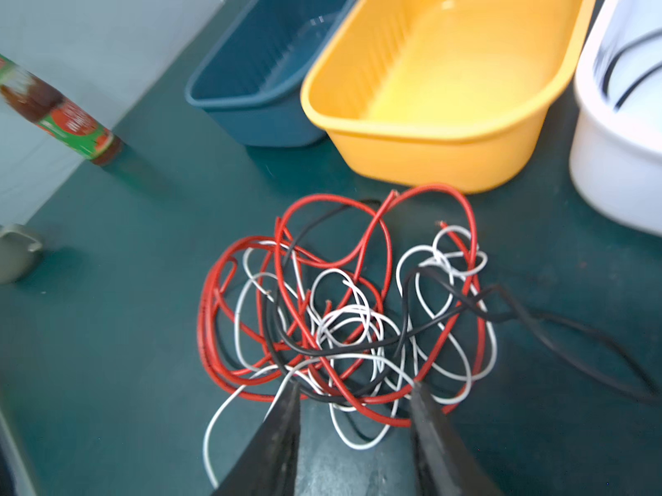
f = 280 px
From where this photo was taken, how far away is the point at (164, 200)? The camera is 34.1 centimeters from the point at (164, 200).
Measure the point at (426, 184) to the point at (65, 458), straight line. My estimate is 32.1 centimeters.
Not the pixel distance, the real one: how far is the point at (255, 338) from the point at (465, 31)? Close to 32.5 centimeters.
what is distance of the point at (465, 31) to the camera I'd say 26.4 centimeters.
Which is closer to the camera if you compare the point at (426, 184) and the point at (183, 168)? I'd say the point at (426, 184).
